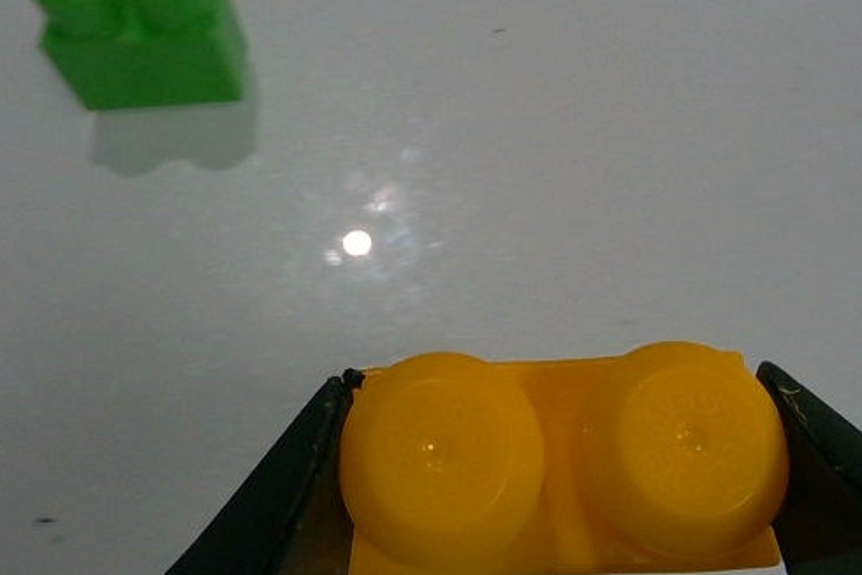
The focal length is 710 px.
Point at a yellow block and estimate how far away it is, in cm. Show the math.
Location: (639, 461)
Edge pixels: (343, 472), (785, 451)
Apparent size = sqrt((785 - 343)^2 + (472 - 451)^2) = 442 px
True size ≈ 5.4 cm
Distance from the camera = focal length * true size / apparent size = 710 * 5.4 / 442 = 8.7 cm
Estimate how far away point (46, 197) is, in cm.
26.7
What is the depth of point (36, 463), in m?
0.221
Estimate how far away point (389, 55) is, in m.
0.306
